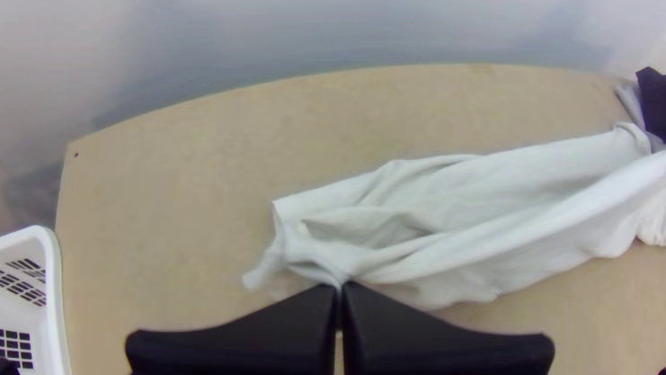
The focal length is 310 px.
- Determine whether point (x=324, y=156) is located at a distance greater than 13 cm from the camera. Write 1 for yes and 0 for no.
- 1
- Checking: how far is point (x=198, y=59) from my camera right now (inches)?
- 16.5 in
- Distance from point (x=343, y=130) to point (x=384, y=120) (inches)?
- 1.9 in
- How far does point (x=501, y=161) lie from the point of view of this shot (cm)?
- 27.4 cm
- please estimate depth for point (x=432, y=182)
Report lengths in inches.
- 10.4 in
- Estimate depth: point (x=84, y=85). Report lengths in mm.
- 367 mm
